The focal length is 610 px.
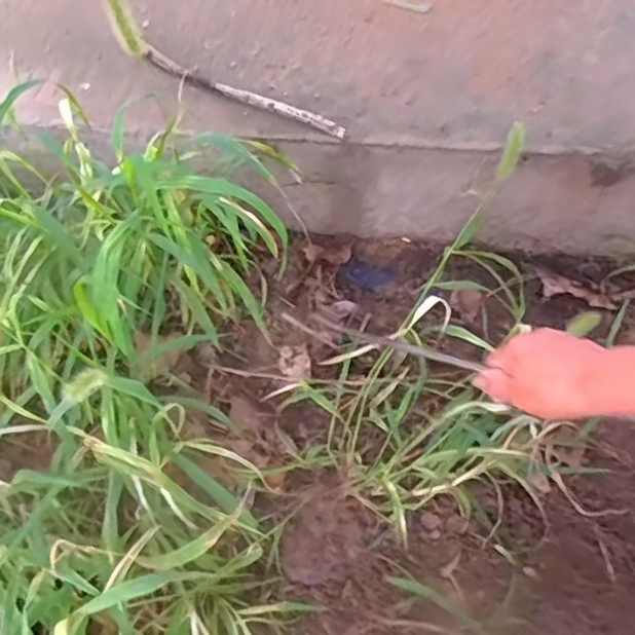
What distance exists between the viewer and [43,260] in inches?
23.91

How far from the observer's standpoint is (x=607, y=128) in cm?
62.6

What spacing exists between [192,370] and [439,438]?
270 mm

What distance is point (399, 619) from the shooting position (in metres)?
0.540

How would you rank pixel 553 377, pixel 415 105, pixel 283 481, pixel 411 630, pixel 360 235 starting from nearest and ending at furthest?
pixel 553 377, pixel 411 630, pixel 283 481, pixel 415 105, pixel 360 235

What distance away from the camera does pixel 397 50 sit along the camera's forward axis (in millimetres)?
750

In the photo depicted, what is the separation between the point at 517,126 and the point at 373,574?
46.0cm

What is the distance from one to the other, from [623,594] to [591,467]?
0.373ft

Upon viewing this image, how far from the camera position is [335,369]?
0.638m

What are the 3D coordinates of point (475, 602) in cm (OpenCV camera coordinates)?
(13.7, 24.7, 53.2)

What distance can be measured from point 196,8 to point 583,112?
1.722ft

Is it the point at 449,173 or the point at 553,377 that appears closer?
the point at 553,377

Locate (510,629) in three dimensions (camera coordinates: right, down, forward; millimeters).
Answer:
(162, 262, 515)

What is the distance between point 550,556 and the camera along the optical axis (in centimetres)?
56.4

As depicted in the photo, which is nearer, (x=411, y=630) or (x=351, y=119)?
(x=411, y=630)

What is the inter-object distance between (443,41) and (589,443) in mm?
502

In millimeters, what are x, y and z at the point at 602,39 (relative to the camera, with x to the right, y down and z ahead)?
(348, -339, 749)

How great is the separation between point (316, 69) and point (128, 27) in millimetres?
339

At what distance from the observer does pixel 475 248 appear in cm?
73.5

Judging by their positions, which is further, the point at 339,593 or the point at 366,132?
the point at 366,132

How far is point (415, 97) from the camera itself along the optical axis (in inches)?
27.10

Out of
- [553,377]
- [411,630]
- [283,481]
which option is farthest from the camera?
[283,481]

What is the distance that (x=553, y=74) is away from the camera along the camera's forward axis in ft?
2.313
